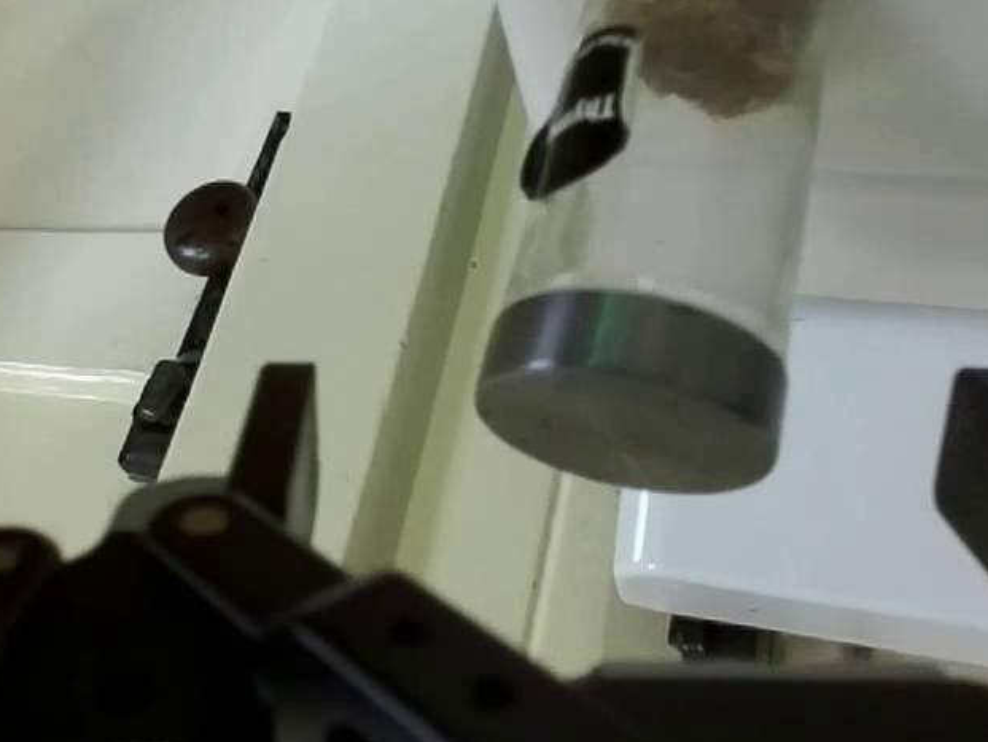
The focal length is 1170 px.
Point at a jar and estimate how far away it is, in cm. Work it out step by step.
Position in the image: (691, 167)
Edge pixels: (519, 176), (805, 212)
Size in pixels = sqrt((805 - 519)^2 + (212 - 176)^2) = 288 px
True size ≈ 4.6 cm
Depth = focal length * true size / size in pixels = 1170 * 4.6 / 288 = 18.7 cm
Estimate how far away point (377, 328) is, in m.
0.479
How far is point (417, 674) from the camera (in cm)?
8.6
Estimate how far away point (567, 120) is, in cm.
18.8
